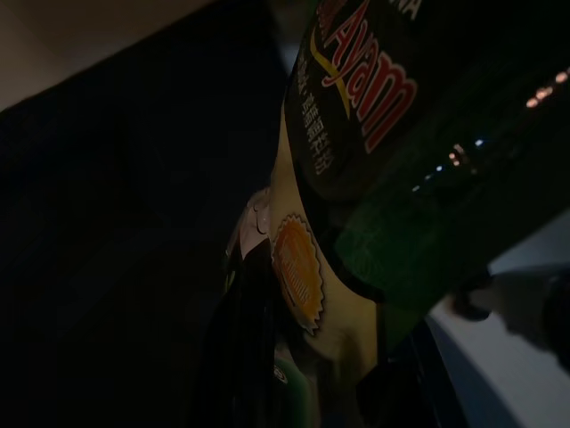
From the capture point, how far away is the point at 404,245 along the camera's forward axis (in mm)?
62

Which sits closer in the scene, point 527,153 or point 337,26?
point 527,153

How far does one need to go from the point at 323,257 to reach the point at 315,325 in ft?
0.052

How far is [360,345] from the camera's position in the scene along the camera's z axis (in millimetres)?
67

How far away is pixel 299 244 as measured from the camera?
74mm

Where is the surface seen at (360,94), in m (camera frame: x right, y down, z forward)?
(0.013, -0.022, 0.066)

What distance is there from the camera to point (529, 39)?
1.85 inches

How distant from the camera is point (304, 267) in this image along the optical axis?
73 mm

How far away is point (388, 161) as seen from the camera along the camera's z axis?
63 mm

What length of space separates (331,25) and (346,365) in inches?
2.76

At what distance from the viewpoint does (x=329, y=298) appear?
2.68 inches

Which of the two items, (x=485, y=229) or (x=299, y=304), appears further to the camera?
(x=299, y=304)

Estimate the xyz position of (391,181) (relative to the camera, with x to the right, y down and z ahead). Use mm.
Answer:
(18, -5, 62)

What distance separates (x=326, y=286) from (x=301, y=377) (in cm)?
2.9

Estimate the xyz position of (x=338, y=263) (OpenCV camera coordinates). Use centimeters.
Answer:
(0.9, 0.9, 6.5)

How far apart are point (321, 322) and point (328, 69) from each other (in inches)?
2.02

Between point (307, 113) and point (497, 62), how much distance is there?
38mm

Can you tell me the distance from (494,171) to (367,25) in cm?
3.6

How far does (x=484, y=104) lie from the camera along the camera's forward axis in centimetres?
5.1

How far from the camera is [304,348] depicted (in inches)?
3.11

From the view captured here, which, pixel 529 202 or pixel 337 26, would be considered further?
pixel 337 26
